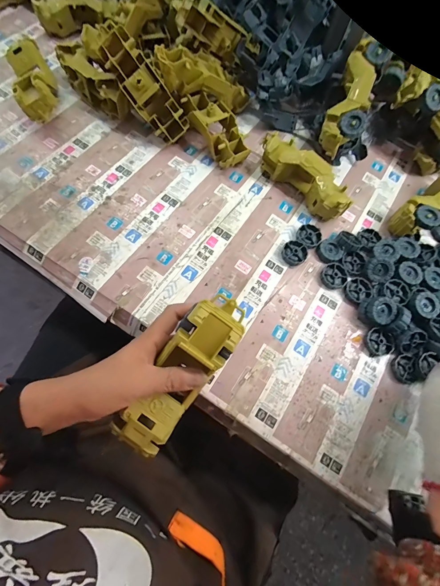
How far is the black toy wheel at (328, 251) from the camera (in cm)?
45.6
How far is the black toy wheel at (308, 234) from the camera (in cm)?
46.3
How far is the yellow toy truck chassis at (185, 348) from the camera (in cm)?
28.0
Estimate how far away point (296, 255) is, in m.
0.444
